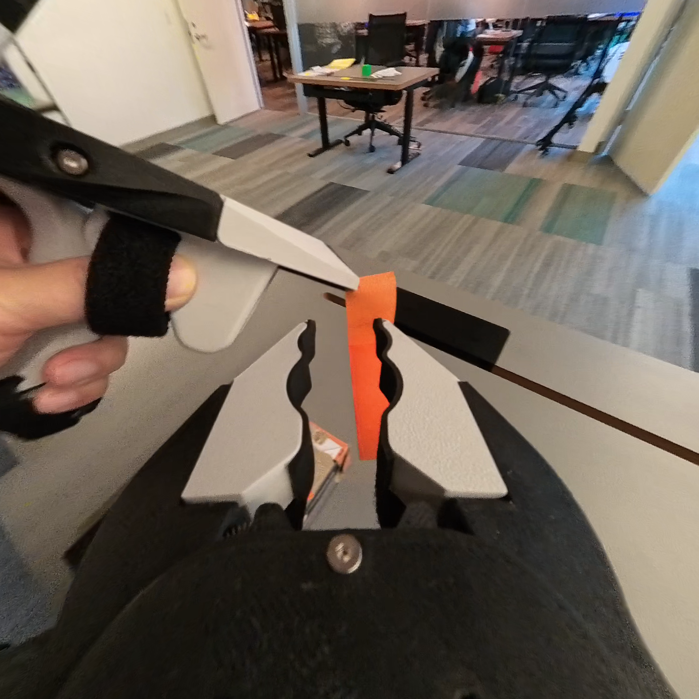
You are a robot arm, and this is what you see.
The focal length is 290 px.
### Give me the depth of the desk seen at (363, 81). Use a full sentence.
The estimated depth of the desk seen at (363, 81) from the camera is 2.48 m.

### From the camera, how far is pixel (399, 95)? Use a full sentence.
Pixel (399, 95) sits 3.11 m from the camera.

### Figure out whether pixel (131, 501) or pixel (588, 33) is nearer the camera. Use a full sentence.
From the camera's viewpoint, the closer of pixel (588, 33) and pixel (131, 501) is pixel (131, 501).

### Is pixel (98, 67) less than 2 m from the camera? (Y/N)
N

